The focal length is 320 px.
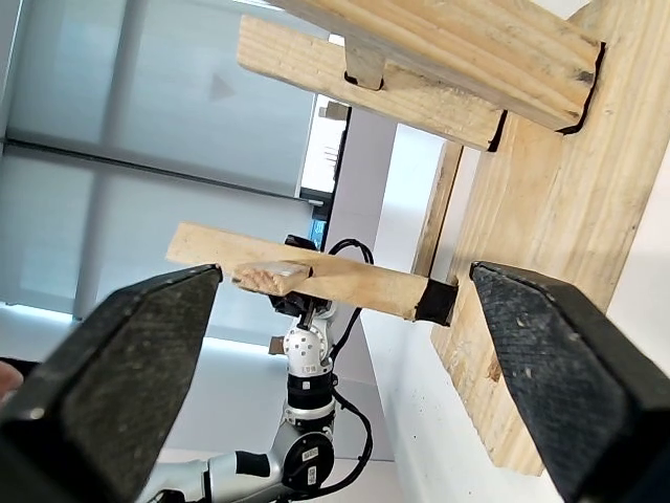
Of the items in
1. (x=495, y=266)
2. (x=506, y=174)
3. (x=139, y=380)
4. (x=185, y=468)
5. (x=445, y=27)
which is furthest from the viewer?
(x=185, y=468)

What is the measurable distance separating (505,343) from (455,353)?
0.172m

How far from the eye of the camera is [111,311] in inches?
2.45

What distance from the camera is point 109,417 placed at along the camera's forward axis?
5.6 centimetres

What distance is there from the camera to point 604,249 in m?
0.144

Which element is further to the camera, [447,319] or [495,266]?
[447,319]

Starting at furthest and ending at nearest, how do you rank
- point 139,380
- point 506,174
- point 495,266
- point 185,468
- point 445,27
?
point 185,468 → point 506,174 → point 445,27 → point 495,266 → point 139,380

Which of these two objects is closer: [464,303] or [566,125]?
[566,125]

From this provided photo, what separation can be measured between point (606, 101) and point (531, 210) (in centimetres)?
6.1

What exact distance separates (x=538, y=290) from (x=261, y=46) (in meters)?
0.262

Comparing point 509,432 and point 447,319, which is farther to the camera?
point 447,319

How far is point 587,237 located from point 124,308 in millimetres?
178

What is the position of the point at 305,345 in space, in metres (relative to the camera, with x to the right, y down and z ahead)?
(-0.044, 0.103, 0.394)

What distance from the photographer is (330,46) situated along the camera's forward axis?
23.7 cm

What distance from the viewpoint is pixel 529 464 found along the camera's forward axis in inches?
6.63

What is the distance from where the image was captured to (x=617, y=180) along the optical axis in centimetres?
14.2

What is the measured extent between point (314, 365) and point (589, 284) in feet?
1.042

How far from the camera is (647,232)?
0.429 ft

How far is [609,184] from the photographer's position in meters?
0.143

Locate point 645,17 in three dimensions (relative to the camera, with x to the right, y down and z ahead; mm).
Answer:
(132, -106, 131)

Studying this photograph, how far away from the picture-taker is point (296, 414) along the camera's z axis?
1.325 ft

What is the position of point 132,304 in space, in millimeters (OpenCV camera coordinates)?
(-42, 8, 64)

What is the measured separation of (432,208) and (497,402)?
0.266 metres
